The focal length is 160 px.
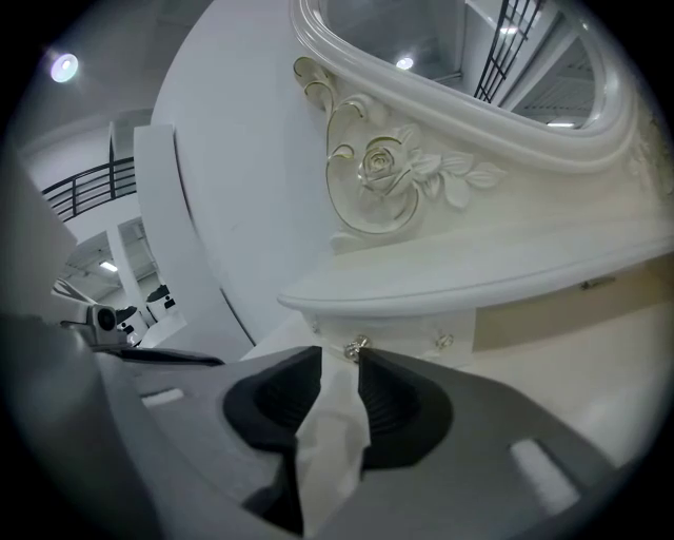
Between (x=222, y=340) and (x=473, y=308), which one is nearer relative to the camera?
(x=473, y=308)

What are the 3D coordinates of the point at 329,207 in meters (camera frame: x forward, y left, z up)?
(0.269, 0.016, 0.110)

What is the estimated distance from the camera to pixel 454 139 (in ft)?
0.385

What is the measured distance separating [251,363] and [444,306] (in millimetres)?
101

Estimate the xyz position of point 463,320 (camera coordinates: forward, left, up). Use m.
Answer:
(0.089, -0.086, -0.034)

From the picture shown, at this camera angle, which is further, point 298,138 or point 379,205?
point 298,138

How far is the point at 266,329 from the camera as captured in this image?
638 millimetres

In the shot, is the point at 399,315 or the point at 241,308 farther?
the point at 241,308

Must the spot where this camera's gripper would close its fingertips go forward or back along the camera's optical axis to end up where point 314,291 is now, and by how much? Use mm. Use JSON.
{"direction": "forward", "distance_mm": 34}

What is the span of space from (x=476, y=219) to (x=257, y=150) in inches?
17.19

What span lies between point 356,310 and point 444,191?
0.165m

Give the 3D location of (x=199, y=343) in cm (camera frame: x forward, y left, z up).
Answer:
(63.2, 72.8, -38.7)

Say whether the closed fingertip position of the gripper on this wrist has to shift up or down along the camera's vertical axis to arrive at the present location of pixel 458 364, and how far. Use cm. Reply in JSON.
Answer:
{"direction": "down", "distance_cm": 2.7}

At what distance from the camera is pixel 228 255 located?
0.557m

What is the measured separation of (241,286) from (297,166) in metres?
0.527

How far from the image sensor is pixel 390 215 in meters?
0.192

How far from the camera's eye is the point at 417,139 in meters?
0.138

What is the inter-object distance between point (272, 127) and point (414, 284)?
1.294ft

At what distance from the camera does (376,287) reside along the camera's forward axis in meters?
0.105

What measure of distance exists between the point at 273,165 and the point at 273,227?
0.142 m

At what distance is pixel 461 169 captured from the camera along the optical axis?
0.129 m

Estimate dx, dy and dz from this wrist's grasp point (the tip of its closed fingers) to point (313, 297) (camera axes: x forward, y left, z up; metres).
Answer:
(0.019, 0.013, 0.030)

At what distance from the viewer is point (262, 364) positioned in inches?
2.50

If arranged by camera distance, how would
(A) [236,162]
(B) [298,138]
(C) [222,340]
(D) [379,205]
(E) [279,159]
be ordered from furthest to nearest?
(C) [222,340]
(A) [236,162]
(E) [279,159]
(B) [298,138]
(D) [379,205]

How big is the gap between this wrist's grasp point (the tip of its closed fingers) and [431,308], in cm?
7.2

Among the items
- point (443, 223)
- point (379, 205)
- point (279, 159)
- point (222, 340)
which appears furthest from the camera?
point (222, 340)

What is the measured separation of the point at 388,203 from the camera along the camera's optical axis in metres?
0.185
